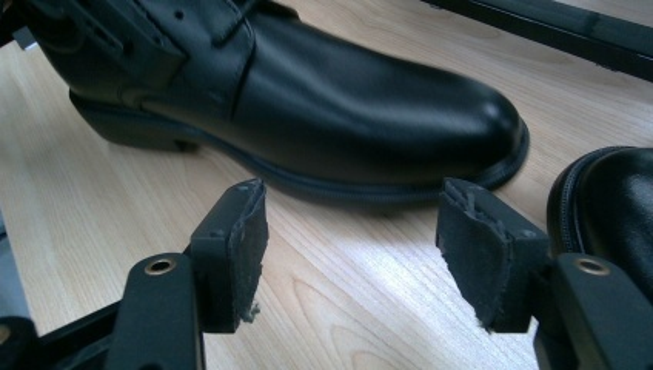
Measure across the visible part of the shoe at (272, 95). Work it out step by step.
Actual span ≈ 26.7 cm
Opposite edges: (27, 24), (520, 167)
Span in the image = sqrt((520 - 27)^2 + (167 - 24)^2) = 513 px
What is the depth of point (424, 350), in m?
0.148
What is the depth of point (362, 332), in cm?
15.7
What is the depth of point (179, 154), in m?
0.240
